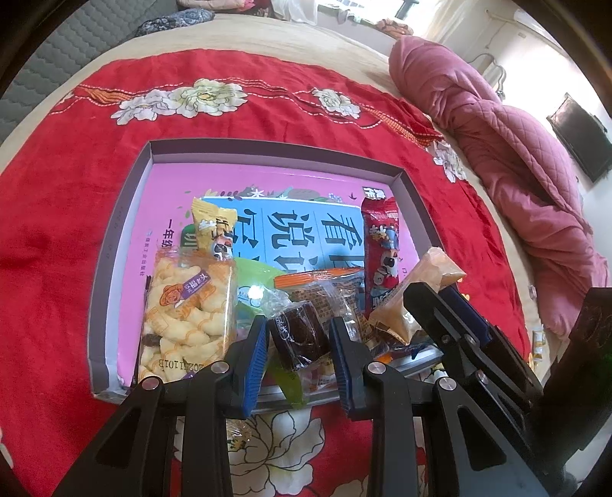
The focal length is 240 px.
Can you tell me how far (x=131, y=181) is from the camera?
15.6cm

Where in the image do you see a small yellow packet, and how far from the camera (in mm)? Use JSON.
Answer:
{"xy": [212, 233], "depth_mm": 146}

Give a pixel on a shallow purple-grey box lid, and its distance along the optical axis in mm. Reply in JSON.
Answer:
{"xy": [123, 213], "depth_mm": 147}

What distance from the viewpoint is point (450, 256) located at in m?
0.259

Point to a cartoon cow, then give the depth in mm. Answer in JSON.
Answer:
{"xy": [382, 260], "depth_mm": 153}

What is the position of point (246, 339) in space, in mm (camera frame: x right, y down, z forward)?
(-23, 33, 94)

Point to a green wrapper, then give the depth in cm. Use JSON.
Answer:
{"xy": [254, 283], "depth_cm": 15.1}

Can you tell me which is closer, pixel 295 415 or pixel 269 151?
pixel 295 415

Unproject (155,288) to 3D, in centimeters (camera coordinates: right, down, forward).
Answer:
(-7.6, 1.4, 10.5)

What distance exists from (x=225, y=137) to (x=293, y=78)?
0.246 m

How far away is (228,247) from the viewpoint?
0.150m

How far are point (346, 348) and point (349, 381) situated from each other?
1.9cm

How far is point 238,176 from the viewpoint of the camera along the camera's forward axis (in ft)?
0.716

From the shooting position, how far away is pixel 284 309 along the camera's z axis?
115mm

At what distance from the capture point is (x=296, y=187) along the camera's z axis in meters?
0.233

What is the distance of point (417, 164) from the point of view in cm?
33.5

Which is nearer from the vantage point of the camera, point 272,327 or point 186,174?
point 272,327

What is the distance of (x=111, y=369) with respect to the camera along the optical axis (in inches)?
4.12

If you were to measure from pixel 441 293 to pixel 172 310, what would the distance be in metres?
0.154

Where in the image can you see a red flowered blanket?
(57,237)

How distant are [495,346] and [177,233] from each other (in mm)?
257

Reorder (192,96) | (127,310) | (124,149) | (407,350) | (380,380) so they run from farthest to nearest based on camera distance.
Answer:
1. (192,96)
2. (124,149)
3. (407,350)
4. (127,310)
5. (380,380)
